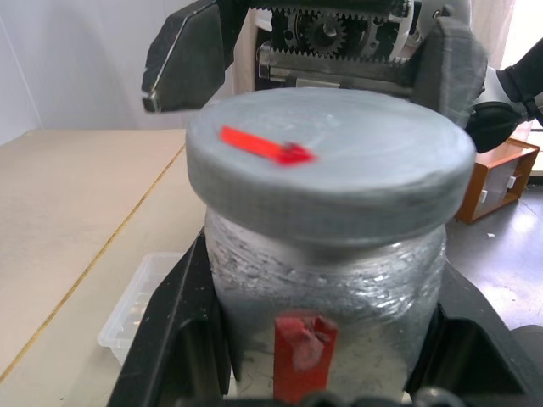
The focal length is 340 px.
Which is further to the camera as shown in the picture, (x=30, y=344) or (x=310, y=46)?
(x=30, y=344)

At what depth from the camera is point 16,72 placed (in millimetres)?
711

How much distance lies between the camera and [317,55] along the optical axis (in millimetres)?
121

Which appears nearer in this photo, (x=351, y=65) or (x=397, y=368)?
(x=397, y=368)

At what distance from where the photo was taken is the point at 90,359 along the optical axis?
0.263 metres

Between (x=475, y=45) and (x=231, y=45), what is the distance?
0.247 feet

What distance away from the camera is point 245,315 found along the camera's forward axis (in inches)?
2.37

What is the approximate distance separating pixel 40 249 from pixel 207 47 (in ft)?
1.290

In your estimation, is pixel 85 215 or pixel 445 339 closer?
pixel 445 339

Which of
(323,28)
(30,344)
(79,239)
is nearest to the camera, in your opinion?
(323,28)

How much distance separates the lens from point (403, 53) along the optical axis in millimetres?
117

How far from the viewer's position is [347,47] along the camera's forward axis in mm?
117

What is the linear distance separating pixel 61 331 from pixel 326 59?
1.013 ft

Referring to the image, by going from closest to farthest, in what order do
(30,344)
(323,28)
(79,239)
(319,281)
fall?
(319,281)
(323,28)
(30,344)
(79,239)

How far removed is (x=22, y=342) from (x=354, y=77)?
0.334 meters

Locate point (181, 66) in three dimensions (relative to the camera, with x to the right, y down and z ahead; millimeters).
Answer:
(-24, -37, 88)

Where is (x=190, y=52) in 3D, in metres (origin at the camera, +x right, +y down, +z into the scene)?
(-0.022, -0.042, 0.091)

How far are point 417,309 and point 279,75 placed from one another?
0.097 metres

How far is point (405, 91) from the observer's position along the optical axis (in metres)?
0.114

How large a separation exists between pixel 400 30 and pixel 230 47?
59 mm

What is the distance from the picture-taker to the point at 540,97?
0.275 metres

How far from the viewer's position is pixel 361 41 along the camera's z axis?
11.6 centimetres

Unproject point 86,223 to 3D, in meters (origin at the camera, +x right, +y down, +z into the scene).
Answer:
(-0.240, 0.024, 0.429)
